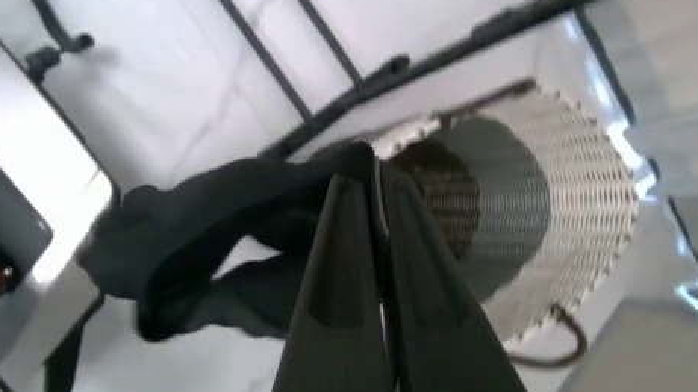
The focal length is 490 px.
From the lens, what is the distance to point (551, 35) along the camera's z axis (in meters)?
1.29

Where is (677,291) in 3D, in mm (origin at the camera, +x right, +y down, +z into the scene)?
(981, 285, 1504)

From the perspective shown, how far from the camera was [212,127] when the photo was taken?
908mm

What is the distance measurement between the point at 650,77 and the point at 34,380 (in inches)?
57.20

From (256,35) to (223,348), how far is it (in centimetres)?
60.3

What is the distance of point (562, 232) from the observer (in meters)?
0.83

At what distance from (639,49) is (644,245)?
551mm

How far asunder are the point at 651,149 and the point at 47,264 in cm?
142.4

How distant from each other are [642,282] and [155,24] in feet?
4.69

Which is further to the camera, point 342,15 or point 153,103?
point 342,15

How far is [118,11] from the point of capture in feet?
2.75

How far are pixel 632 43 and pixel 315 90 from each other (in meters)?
0.85

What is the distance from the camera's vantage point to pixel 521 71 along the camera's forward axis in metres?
1.24

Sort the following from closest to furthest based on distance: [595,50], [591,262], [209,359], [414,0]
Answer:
[591,262], [209,359], [414,0], [595,50]

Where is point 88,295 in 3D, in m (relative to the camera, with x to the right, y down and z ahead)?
(-0.326, 0.125, 0.599)

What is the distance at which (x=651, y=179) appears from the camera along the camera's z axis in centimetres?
140.4

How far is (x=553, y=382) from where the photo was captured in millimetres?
1264

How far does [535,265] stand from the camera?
0.81 metres

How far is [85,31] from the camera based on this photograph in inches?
32.08

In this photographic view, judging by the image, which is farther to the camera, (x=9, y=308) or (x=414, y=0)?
(x=414, y=0)

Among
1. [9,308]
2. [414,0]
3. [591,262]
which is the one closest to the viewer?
[9,308]

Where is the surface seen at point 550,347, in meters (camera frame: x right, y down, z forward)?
(0.505, 0.381, 1.259)

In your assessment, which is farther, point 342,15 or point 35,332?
point 342,15
